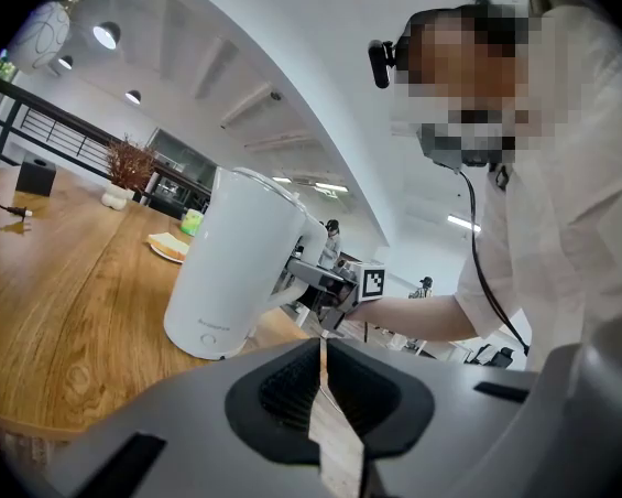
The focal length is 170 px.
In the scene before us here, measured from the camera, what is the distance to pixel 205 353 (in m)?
0.180

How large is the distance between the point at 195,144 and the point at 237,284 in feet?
22.736

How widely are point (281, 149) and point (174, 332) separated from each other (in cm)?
590.7

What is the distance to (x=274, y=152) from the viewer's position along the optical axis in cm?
534.4

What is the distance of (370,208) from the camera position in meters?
2.937

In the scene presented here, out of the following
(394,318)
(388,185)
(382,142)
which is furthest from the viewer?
(388,185)

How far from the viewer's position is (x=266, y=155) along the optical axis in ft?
19.155

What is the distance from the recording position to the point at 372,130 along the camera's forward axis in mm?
2148

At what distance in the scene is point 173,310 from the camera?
18.0 centimetres

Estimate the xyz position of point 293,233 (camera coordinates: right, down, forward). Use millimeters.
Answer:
(-24, -22, 229)

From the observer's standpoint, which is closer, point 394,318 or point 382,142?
point 394,318

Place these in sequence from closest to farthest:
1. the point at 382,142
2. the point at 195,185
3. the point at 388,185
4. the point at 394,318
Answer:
the point at 394,318, the point at 195,185, the point at 382,142, the point at 388,185

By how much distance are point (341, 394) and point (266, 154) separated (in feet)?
22.767

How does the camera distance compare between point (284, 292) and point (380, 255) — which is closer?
point (284, 292)

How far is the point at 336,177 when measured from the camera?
4.773m

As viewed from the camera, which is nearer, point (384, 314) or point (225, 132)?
point (384, 314)

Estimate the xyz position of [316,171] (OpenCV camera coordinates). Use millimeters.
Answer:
(163, -2566, 5242)

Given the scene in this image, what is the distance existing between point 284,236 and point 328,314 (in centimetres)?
18.5

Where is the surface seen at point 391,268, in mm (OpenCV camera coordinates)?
(2228, 522, 4289)

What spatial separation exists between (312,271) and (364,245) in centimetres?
501.4

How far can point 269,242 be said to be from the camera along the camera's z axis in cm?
20.4

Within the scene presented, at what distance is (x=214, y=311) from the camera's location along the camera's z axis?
0.184 m

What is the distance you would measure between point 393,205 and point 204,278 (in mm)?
4108
